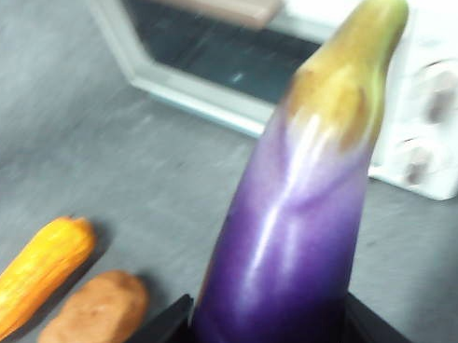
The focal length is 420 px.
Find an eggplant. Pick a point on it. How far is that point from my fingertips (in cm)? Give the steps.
Where the fingertips would meet: at (265, 306), depth ≈ 12.3 cm
Eggplant: at (266, 323), depth ≈ 8.6 cm
Forward = object depth − fingertip depth = 8.6 − 12.3 = -3.7 cm
Right of the fingertips ≈ 0.0 cm
Down from the fingertips ≈ -0.5 cm
Straight-line distance = √(forward² + right² + down²) = √((-3.7)² + 0.0² + (-0.5)²) = 3.7 cm
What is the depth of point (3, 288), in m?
0.363
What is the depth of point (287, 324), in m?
0.087
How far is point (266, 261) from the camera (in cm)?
8.7
